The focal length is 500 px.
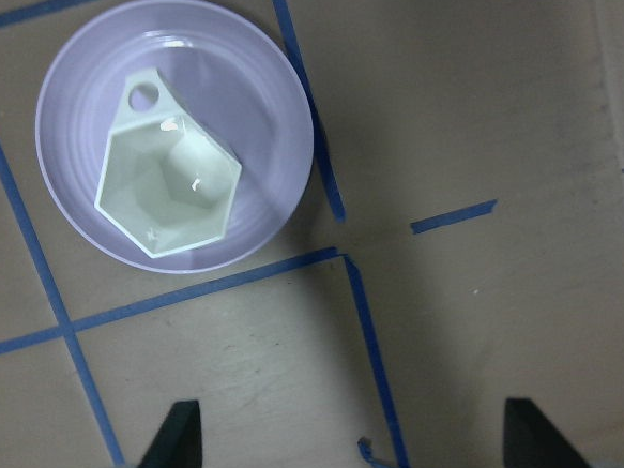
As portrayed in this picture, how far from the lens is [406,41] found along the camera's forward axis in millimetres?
380

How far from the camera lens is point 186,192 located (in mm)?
387

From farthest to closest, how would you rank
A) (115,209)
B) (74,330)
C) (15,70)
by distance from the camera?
(74,330) → (15,70) → (115,209)

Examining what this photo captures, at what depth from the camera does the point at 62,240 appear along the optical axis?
1.304ft

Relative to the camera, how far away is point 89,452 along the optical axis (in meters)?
0.435

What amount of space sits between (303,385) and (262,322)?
2.64 inches

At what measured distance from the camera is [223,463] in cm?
44.4

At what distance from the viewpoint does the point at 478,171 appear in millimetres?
404

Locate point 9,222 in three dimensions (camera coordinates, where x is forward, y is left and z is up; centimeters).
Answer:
(39.3, 23.9, 0.9)

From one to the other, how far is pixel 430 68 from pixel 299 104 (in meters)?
0.109

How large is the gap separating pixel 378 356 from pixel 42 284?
28.5cm

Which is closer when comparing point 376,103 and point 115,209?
point 115,209

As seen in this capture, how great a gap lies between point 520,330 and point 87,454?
0.393 meters

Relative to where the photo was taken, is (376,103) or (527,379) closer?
(376,103)

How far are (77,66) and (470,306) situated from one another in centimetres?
36.4

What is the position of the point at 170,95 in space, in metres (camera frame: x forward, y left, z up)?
(0.294, 0.084, 0.082)

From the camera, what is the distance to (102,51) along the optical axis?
36.0 cm

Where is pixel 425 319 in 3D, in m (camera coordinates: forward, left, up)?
(0.427, -0.098, -0.074)

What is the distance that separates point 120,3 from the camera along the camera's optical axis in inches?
14.34

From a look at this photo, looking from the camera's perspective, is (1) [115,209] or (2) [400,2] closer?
(1) [115,209]

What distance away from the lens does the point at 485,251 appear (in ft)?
1.370

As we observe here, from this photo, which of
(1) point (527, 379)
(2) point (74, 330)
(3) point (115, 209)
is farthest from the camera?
(1) point (527, 379)

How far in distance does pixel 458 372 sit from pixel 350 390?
9.7 centimetres
